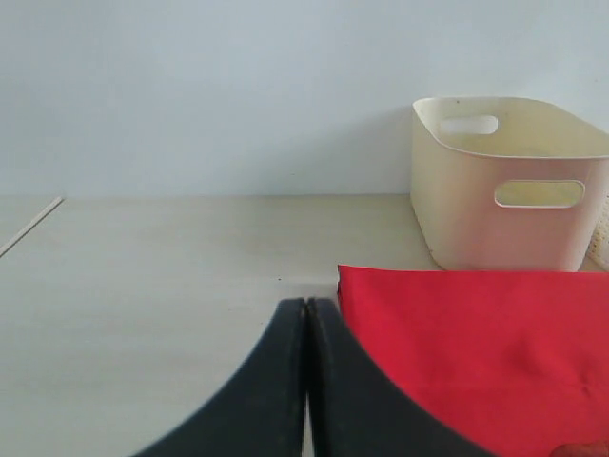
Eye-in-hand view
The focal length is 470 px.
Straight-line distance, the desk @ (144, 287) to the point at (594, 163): 45.3 centimetres.
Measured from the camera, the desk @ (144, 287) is 49.4 centimetres away.
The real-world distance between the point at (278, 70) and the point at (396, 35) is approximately 15.9 centimetres.
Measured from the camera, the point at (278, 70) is 62.6 centimetres away.
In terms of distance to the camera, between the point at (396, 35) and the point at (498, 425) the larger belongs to the point at (396, 35).
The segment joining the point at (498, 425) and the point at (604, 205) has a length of 28.9 centimetres.
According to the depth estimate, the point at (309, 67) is 62.4 centimetres from the camera.
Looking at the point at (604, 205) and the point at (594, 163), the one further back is the point at (604, 205).
